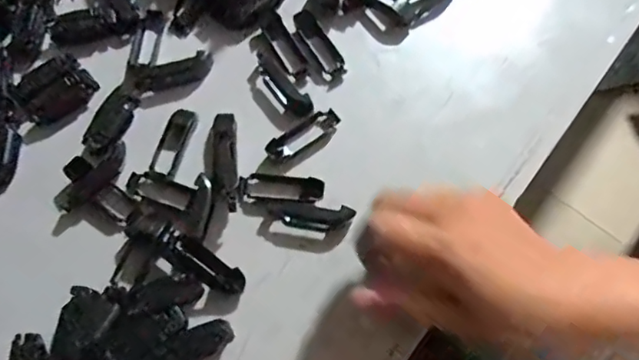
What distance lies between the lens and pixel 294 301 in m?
0.34

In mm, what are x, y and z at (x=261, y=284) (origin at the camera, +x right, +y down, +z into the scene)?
(-36, 65, 340)

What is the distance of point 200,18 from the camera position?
15.59 inches

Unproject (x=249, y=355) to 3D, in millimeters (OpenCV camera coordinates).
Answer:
(-41, 105, 324)

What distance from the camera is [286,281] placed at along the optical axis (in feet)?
1.12

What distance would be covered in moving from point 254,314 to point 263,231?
5.3 cm

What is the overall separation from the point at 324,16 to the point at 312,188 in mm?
135

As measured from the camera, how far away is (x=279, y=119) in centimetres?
37.8

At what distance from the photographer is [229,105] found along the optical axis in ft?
1.24

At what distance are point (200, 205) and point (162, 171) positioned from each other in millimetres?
33

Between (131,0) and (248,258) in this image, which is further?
(131,0)

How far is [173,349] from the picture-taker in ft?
1.06

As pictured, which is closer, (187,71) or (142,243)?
(142,243)

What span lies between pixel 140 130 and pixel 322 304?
0.547ft

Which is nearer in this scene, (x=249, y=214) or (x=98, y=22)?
(x=249, y=214)

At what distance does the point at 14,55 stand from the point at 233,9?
0.15 m

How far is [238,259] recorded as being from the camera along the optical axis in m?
0.35

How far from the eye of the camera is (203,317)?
330 mm

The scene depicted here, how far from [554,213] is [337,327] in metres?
0.73

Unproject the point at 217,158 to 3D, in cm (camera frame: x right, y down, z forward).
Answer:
(-6.8, -1.5, 36.4)

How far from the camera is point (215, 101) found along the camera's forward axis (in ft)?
1.25
